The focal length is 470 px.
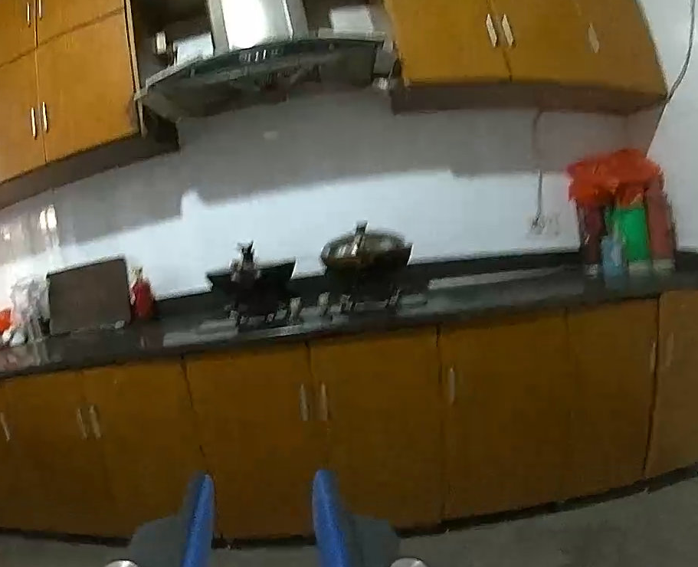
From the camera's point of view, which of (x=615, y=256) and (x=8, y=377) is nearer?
(x=8, y=377)

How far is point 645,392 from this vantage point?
54.08 inches

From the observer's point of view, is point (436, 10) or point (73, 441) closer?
point (73, 441)

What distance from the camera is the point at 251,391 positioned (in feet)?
4.441

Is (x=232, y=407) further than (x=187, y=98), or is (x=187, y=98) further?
(x=187, y=98)

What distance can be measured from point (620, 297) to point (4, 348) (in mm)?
2511

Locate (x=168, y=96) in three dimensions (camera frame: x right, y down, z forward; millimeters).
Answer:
(-597, -686, 1487)

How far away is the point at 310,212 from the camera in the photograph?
6.186 ft

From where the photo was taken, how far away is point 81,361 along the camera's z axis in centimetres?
133.8

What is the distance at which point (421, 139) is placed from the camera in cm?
187.3

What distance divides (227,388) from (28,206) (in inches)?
57.34

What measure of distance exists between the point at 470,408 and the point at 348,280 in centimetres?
57.9

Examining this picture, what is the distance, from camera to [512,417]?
1.377 metres

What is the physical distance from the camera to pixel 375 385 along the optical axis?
1361 millimetres

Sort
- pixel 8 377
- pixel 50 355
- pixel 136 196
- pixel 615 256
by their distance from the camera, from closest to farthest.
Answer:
1. pixel 8 377
2. pixel 50 355
3. pixel 615 256
4. pixel 136 196

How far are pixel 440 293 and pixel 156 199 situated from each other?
47.92 inches

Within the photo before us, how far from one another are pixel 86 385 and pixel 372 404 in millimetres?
930

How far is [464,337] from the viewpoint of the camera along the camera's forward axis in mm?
1355

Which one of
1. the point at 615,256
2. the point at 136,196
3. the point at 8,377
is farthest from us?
the point at 136,196

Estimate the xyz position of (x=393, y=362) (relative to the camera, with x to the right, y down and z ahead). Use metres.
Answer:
(0.131, 0.226, 1.357)

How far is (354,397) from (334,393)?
0.060 metres

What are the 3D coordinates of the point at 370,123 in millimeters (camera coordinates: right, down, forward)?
(106, -658, 1866)

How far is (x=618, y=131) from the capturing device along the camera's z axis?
1.868 meters
